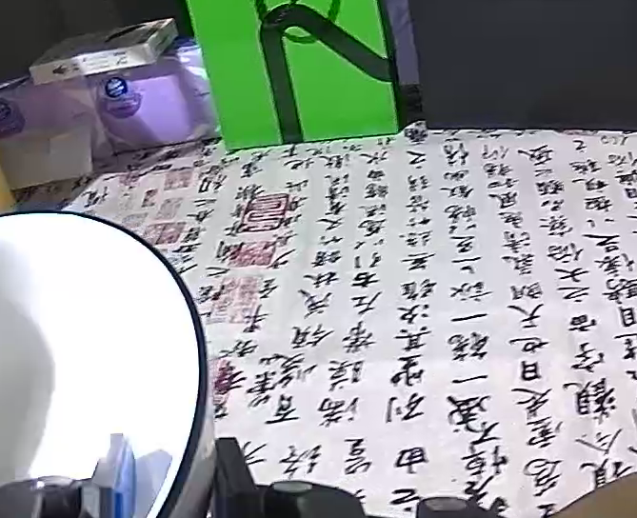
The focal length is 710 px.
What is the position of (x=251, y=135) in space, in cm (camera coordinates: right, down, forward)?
(-6.3, -12.1, 68.8)

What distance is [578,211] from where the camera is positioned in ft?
1.66

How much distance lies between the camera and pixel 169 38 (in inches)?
27.81

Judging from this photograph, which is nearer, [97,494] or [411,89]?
[97,494]

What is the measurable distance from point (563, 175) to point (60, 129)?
497mm

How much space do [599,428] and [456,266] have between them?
167 millimetres

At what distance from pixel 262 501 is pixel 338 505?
14mm

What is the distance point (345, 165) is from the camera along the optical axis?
0.61 m

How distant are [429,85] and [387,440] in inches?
15.03

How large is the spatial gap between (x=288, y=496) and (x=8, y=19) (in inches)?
121.27

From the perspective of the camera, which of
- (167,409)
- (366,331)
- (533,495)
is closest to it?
(167,409)

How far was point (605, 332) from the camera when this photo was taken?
1.289ft

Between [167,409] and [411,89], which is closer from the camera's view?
[167,409]

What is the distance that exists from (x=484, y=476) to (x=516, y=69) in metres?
0.40

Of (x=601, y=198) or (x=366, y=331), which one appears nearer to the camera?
(x=366, y=331)

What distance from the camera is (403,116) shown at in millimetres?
673

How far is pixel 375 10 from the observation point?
1.990 feet

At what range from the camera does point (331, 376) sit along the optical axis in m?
0.40

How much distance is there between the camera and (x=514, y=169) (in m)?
0.57

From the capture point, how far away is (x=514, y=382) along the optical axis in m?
0.37

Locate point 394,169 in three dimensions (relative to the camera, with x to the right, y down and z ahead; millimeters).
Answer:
(66, -76, 601)

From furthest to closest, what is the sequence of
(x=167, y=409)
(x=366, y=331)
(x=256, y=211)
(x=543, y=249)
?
(x=256, y=211), (x=543, y=249), (x=366, y=331), (x=167, y=409)

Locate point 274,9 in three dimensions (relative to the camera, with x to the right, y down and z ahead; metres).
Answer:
(-0.033, -0.226, 0.618)
